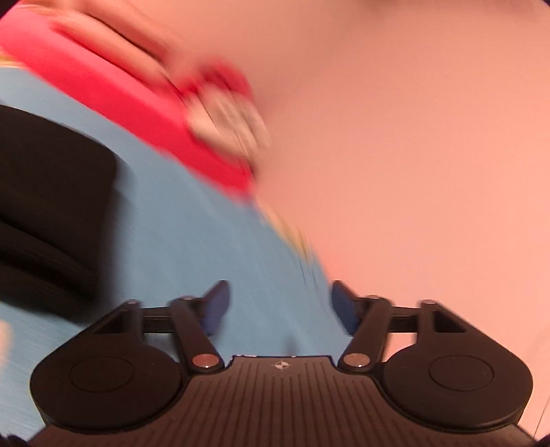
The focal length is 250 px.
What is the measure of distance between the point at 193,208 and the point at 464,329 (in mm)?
266

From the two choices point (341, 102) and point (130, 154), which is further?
point (341, 102)

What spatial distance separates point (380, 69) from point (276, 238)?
728 millimetres

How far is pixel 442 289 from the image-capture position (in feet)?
1.104

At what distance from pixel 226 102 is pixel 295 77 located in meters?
0.620

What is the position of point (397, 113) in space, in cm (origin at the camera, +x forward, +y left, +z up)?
(58.3, -31.8, 28.7)

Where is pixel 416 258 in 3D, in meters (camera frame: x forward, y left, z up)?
(0.398, -0.243, -0.063)

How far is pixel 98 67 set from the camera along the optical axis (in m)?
0.535

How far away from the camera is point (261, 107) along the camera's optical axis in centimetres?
124.7

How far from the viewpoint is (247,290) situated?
24.1 centimetres

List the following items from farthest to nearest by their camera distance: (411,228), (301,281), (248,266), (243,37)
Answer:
(243,37), (411,228), (301,281), (248,266)

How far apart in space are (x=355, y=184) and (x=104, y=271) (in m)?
0.556

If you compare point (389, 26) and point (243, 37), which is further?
point (243, 37)

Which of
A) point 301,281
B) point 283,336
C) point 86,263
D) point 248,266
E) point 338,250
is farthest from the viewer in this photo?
point 338,250

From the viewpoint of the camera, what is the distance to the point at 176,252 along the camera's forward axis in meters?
0.198

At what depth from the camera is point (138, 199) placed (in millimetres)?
205

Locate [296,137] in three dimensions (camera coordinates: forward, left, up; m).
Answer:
(0.868, -0.065, 0.299)

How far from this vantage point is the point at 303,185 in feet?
2.367

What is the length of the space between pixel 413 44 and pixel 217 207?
881mm

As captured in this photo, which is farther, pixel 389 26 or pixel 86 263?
pixel 389 26

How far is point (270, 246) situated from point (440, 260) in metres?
0.286

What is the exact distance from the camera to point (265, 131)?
105.8 cm

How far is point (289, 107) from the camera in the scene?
3.375 feet
